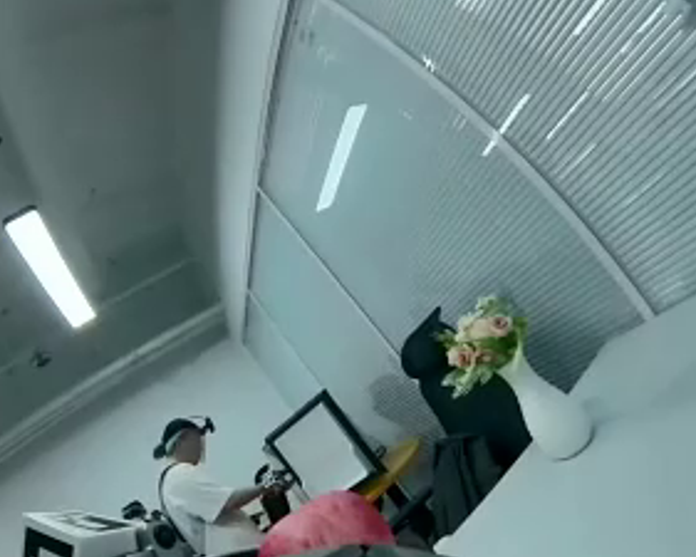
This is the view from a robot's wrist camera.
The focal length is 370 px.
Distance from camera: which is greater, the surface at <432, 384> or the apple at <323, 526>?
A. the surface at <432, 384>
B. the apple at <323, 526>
A. the surface at <432, 384>
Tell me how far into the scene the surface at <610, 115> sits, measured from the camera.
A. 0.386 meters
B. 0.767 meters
B. 0.767 meters
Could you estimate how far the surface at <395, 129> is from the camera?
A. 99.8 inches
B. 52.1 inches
B. 52.1 inches
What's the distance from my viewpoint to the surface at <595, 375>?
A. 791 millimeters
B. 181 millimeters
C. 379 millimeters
A. 791 millimeters
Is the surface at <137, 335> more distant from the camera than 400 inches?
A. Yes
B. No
B. No
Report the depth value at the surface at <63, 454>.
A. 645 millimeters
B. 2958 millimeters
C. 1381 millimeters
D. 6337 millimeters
B. 2958 millimeters
